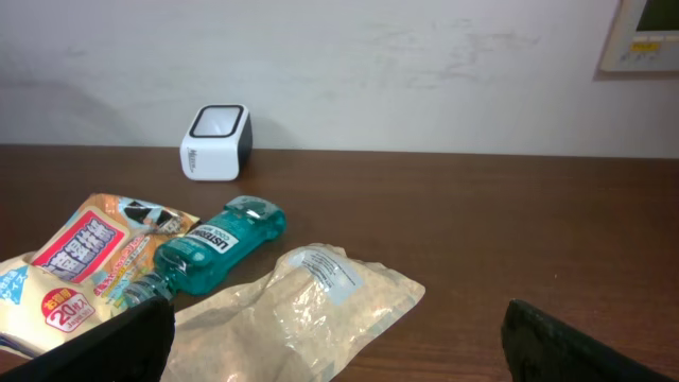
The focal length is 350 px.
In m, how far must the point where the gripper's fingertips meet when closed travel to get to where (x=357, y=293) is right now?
0.189

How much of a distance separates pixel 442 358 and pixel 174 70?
23.41 inches

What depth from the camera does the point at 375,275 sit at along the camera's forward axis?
0.294m

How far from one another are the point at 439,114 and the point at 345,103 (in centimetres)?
16.0

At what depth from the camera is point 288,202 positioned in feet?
1.575

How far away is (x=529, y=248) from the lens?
380 millimetres

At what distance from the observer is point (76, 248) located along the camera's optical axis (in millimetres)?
324

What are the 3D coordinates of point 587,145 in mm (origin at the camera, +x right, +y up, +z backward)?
(423, 74, -575)

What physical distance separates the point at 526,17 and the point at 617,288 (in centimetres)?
37.9

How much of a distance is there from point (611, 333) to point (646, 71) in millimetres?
438

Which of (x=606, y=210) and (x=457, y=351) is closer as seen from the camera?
(x=457, y=351)

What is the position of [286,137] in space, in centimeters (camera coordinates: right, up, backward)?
(-9.1, 9.6, -63.4)

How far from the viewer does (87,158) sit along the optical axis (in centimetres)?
63.6

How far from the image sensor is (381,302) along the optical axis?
10.76 inches

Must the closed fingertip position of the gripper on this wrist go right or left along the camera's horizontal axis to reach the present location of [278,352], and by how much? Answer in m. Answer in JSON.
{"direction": "left", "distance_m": 0.041}

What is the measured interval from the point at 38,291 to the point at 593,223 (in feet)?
1.867

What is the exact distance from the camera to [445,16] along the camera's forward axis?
1.651 feet

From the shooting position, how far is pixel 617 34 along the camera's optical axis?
19.02 inches

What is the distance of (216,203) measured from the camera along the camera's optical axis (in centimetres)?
48.5

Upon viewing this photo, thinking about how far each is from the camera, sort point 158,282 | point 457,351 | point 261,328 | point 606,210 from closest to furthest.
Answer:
point 261,328 → point 457,351 → point 158,282 → point 606,210

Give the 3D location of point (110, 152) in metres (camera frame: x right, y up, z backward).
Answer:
(-0.435, 0.072, -0.659)

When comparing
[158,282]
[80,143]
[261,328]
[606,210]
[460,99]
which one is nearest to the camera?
[261,328]

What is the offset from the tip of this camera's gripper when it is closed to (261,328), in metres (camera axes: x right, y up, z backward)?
(-0.054, -0.066, -0.156)

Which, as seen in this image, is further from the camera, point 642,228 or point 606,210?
point 606,210

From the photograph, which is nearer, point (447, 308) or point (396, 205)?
point (447, 308)

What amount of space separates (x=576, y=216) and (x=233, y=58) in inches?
21.86

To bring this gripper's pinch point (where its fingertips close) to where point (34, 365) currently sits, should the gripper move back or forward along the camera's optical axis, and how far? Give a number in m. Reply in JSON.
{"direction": "back", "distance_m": 0.036}
